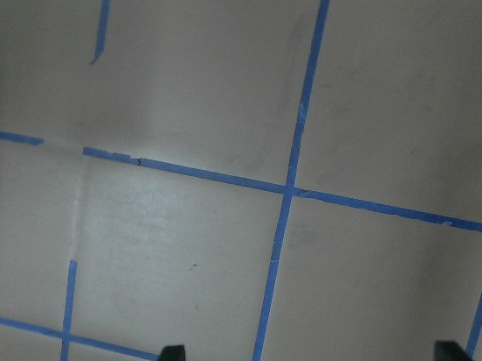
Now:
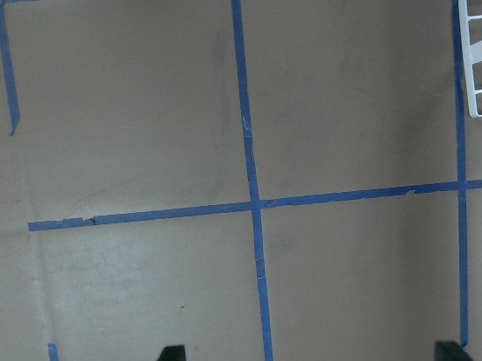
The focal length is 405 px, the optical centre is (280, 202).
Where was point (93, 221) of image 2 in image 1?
[139, 161]
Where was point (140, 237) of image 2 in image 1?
[175, 189]
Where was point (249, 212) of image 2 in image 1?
[281, 195]
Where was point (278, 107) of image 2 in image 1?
[338, 102]
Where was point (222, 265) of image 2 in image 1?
[241, 237]
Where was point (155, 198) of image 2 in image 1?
[199, 157]
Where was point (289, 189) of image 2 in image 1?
[325, 185]
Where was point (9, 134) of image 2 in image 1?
[90, 62]
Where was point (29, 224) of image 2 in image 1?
[84, 148]
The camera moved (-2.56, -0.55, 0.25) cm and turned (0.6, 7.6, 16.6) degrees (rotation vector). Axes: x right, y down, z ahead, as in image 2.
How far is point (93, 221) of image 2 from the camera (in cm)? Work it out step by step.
Same point in image 1: (139, 161)
Lens distortion: small
Without the rotation = (139, 161) rotated by (-0.6, -7.6, -16.6) degrees = (71, 215)
Disparity in x = 71 − 93 = -22 px
Pixels from centre = 71 − 280 = -209 px
Depth = (focal length × move right − pixels from centre × move ahead) ÷ disparity = (405 × (-2.56) − (-209) × 0.25) ÷ (-22) = (-1036.8 − (-52.25)) ÷ (-22) = -984.55 ÷ (-22) = 44.8 cm
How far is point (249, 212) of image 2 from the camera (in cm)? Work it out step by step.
Same point in image 1: (281, 195)
Lens distortion: small
Without the rotation = (281, 195) rotated by (-0.6, -7.6, -16.6) degrees = (226, 207)
Disparity in x = 226 − 249 = -23 px
Pixels from centre = 226 − 280 = -54 px
Depth = (focal length × move right − pixels from centre × move ahead) ÷ disparity = (405 × (-2.56) − (-54) × 0.25) ÷ (-23) = (-1036.8 − (-13.5)) ÷ (-23) = -1023.3 ÷ (-23) = 44.5 cm
